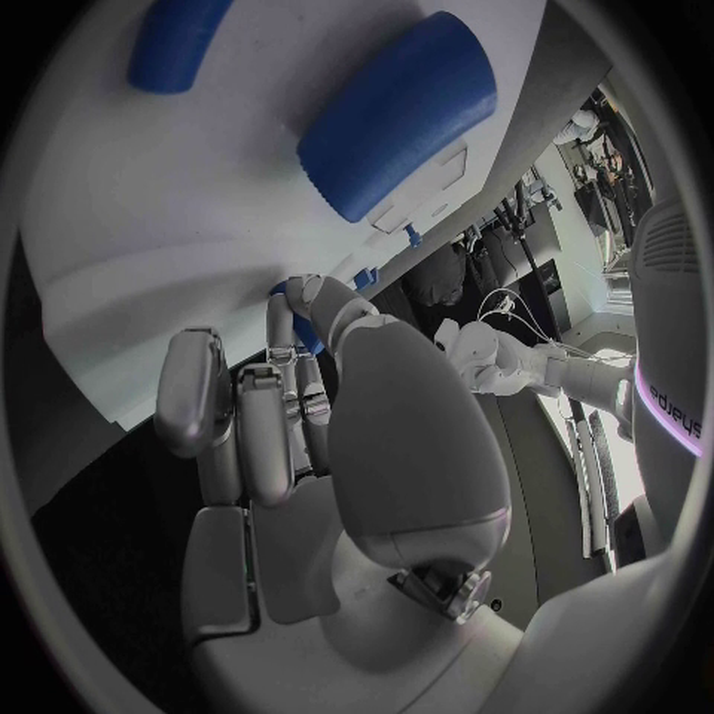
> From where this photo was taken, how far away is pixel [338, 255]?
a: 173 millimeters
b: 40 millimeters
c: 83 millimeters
a
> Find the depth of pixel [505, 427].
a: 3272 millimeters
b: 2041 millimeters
b
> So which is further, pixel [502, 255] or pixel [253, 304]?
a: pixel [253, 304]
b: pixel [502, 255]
b
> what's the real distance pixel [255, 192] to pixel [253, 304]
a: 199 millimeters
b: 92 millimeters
b
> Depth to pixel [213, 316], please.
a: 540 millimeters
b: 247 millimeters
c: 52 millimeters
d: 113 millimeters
d
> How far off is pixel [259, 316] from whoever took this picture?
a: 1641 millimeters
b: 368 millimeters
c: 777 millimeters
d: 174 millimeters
d
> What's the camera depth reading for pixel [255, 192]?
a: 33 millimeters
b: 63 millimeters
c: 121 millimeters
b
